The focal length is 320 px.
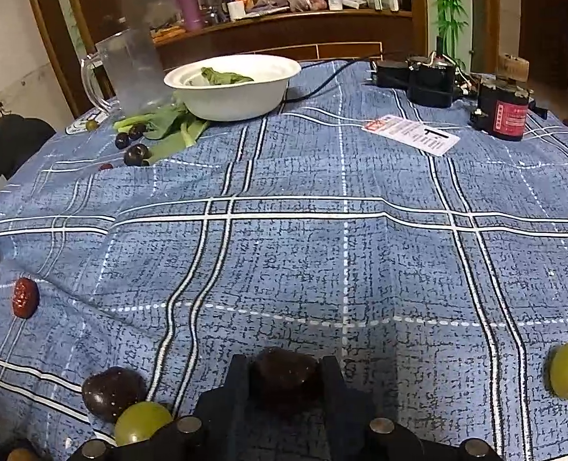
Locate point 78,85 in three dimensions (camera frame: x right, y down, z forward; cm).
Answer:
(-97.7, -75.6, 119.7)

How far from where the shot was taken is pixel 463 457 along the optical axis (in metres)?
0.06

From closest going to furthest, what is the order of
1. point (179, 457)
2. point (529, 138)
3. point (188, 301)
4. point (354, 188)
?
point (179, 457), point (188, 301), point (354, 188), point (529, 138)

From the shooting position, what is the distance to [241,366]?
0.331 ft

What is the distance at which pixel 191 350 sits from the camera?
0.14 meters

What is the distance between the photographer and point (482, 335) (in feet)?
0.39

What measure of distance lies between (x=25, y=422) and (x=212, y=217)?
6.96 inches

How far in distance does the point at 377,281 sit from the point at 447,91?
28.7cm

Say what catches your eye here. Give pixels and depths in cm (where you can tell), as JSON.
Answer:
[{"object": "glass mug", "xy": [129, 69]}, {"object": "card", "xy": [412, 134], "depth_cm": 27.0}, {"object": "white bowl", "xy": [234, 84]}, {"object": "dark purple fruit", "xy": [285, 379], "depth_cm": 10.1}]

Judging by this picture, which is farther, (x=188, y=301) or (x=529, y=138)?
(x=529, y=138)

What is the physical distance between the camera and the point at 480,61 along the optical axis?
0.85 metres

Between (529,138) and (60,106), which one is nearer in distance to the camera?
(529,138)

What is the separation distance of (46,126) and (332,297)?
149.0cm

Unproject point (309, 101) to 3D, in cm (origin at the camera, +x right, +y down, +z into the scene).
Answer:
(3.0, -15.3, 35.1)

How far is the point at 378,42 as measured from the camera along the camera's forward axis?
0.84 metres

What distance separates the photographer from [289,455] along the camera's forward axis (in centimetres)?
9.5

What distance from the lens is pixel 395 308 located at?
0.14 metres

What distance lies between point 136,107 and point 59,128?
4.467ft
